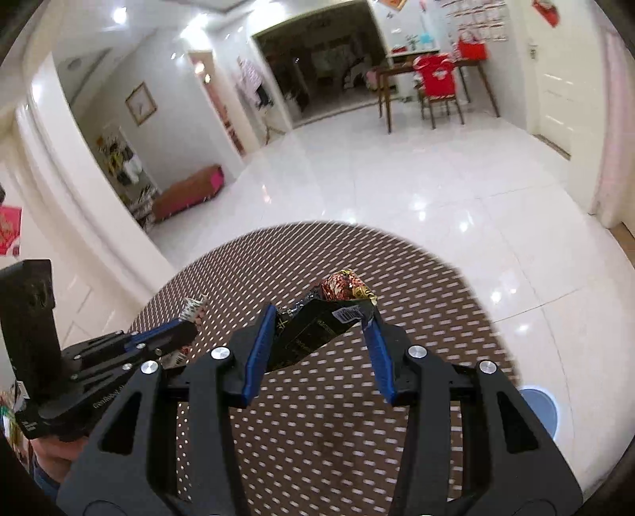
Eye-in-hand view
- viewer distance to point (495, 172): 1.402 m.
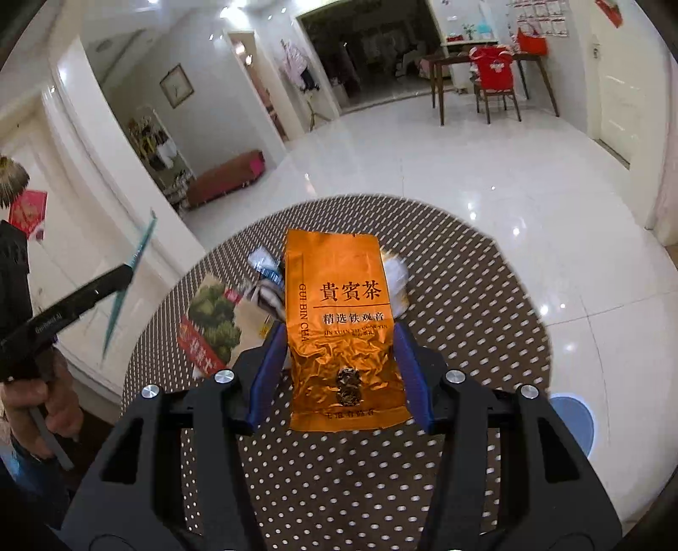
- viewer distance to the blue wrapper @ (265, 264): 0.303 m.
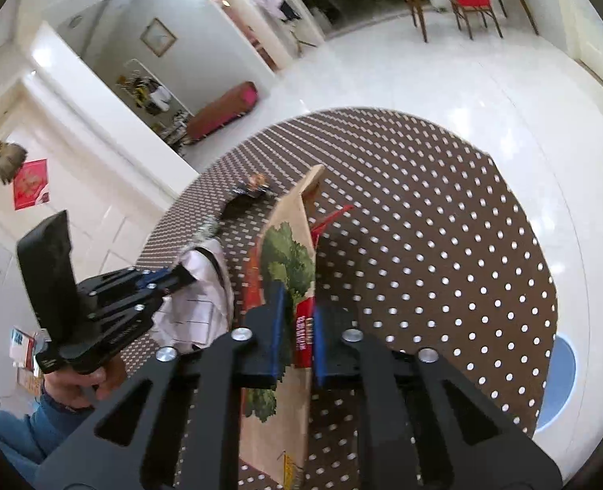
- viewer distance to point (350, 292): 0.151 m.
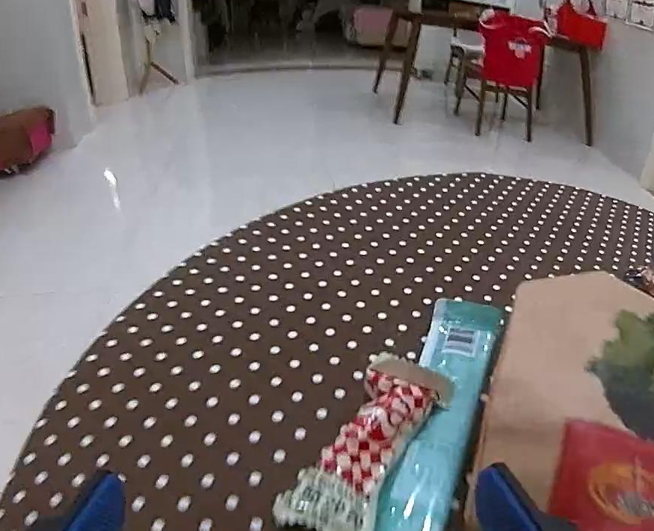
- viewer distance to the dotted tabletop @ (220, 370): 0.187 m.
